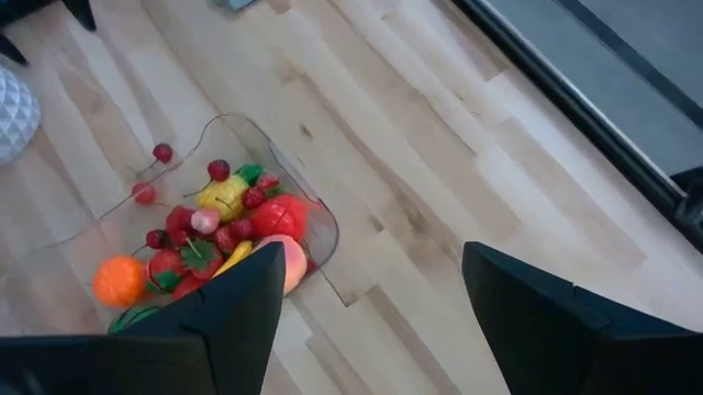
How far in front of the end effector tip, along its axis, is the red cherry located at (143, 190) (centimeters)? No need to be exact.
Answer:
Approximately 29 centimeters
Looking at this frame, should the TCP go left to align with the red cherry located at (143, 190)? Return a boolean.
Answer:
True
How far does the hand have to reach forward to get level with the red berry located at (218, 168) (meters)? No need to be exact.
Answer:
Approximately 0.26 meters
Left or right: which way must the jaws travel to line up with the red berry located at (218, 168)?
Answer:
Left
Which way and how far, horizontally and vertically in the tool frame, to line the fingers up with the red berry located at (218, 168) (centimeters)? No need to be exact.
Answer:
Left 15 centimeters; down 5 centimeters
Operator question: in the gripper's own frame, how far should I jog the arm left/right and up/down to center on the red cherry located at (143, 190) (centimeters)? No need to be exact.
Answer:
Left 25 centimeters; down 8 centimeters
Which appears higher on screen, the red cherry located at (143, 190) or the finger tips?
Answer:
The red cherry located at (143, 190)
